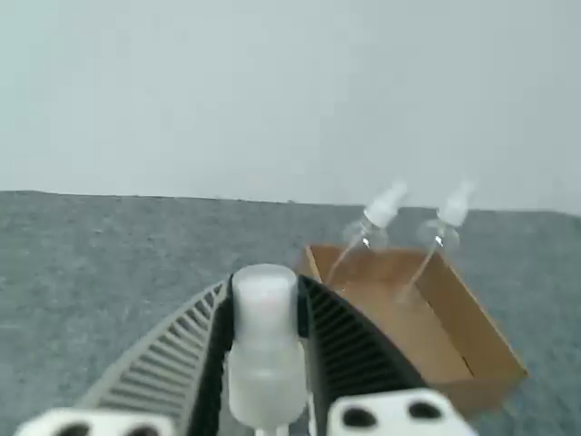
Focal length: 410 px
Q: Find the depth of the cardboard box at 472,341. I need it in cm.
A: ~41.6 centimetres
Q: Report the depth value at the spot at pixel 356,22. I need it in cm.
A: ~45.9 centimetres
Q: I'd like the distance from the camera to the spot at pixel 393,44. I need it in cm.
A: ~48.2 centimetres
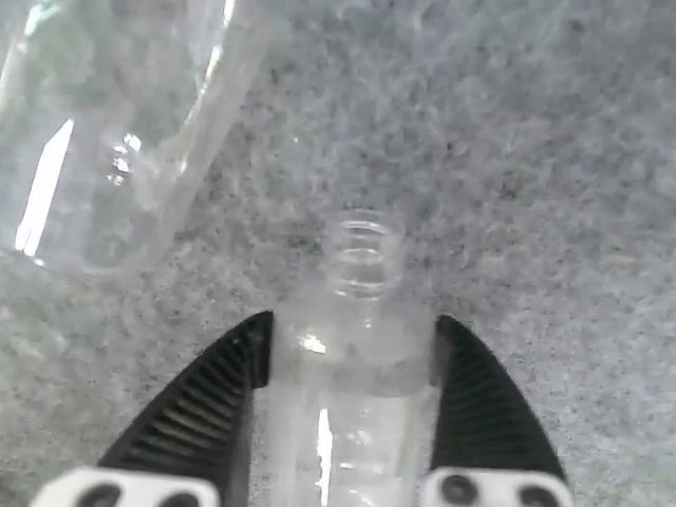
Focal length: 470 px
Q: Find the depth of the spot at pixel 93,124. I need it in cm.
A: ~11.9 centimetres
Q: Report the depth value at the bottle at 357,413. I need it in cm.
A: ~14.6 centimetres
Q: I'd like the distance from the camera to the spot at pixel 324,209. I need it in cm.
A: ~12.7 centimetres
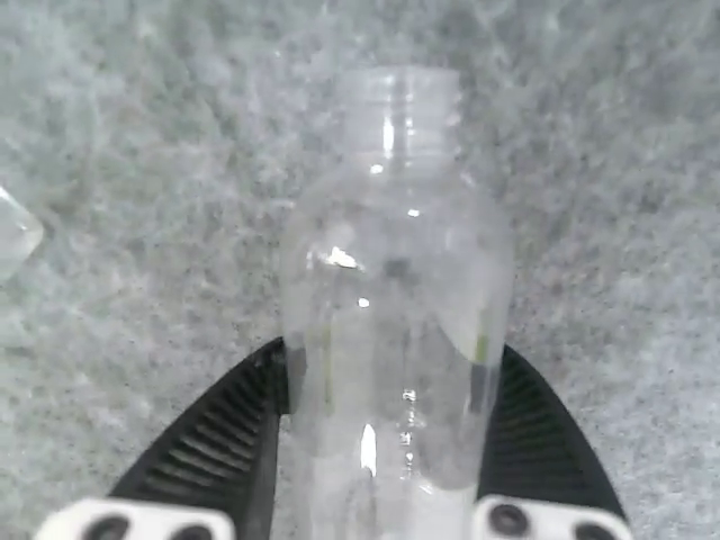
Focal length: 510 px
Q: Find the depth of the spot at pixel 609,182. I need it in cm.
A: ~11.6 centimetres
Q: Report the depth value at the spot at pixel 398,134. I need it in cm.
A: ~10.3 centimetres
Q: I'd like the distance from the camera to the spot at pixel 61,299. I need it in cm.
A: ~12.6 centimetres
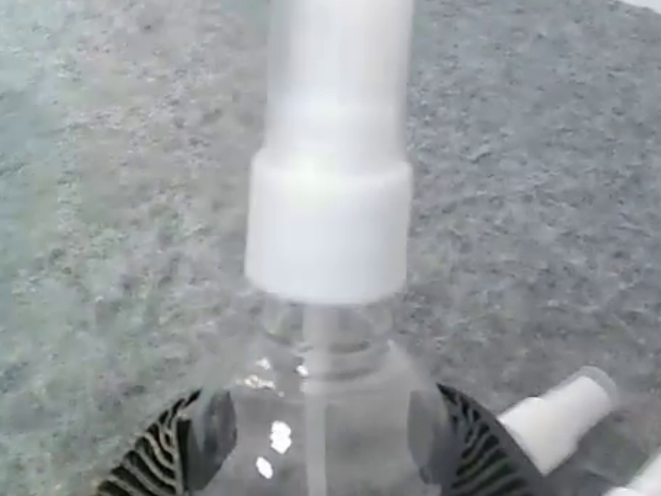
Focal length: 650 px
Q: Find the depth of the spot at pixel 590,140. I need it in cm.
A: ~34.2 centimetres
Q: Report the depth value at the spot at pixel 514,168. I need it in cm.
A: ~32.7 centimetres
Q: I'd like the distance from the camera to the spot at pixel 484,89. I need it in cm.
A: ~36.7 centimetres
